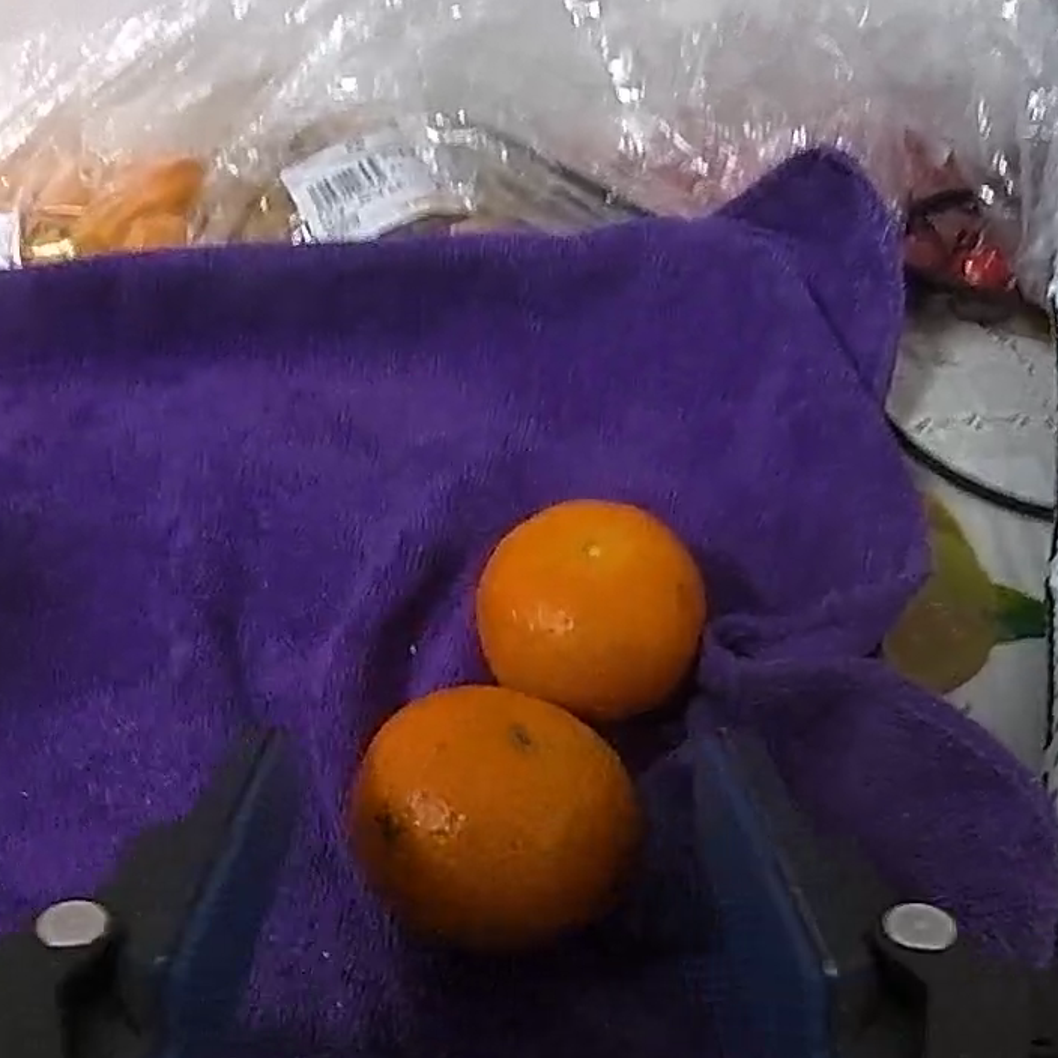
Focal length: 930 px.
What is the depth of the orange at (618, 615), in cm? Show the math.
True size ~ 3.9 cm
Opposite edges: (485, 564), (699, 647)
Size in pixels = sqrt((699 - 485)**2 + (647 - 564)**2) = 230 px
Depth = focal length * true size / size in pixels = 930 * 3.9 / 230 = 15.8 cm
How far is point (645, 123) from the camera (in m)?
0.26
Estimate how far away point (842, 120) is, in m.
0.23
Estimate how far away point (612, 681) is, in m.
0.15
